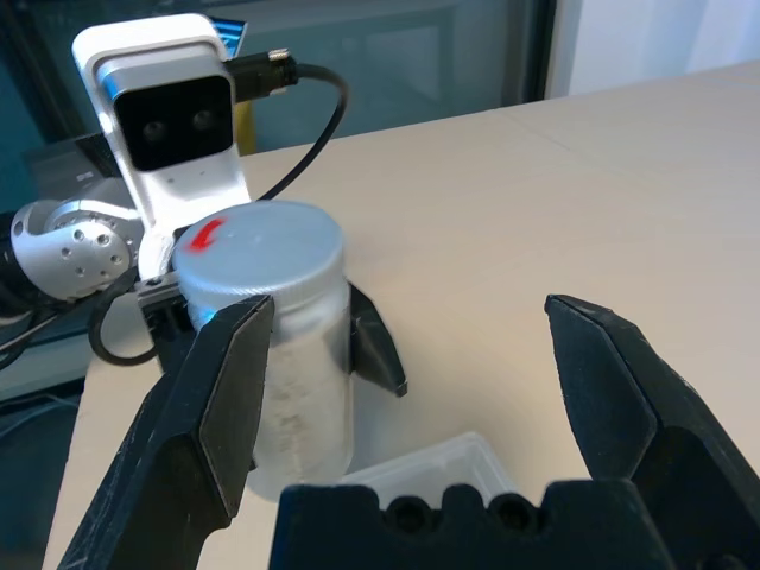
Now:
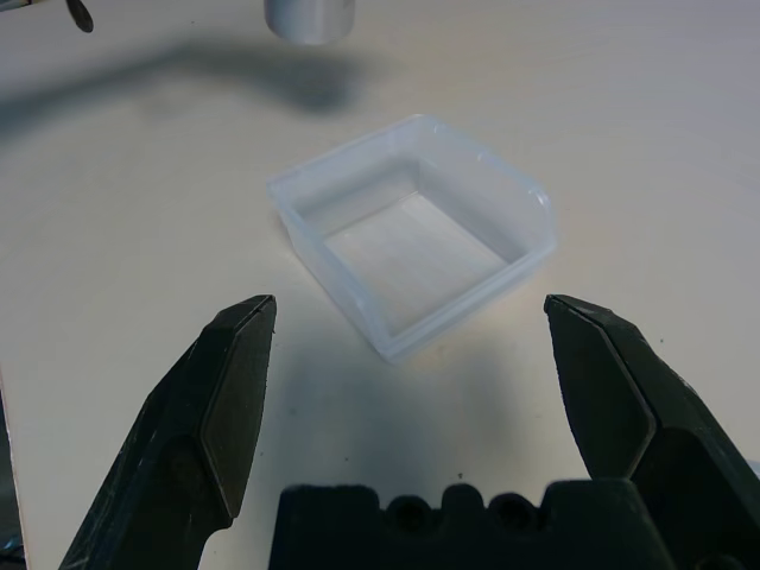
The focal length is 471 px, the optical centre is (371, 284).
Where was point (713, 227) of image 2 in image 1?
out of view
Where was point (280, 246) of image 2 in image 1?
hidden
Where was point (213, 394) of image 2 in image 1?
on the gripper
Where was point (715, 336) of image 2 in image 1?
out of view
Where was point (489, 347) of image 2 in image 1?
out of view
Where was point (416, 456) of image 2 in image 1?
out of view
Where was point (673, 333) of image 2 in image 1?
out of view
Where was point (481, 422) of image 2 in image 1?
out of view
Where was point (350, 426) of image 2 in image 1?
out of view
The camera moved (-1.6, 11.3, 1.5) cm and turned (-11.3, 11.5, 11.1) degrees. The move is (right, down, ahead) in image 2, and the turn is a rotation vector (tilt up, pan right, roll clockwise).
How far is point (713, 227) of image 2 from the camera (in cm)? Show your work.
In image 1: out of view, so can't triangulate
Estimated depth ≈ 24.0 cm
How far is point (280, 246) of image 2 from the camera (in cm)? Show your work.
In image 1: hidden, so can't triangulate
Estimated depth ≈ 25.6 cm
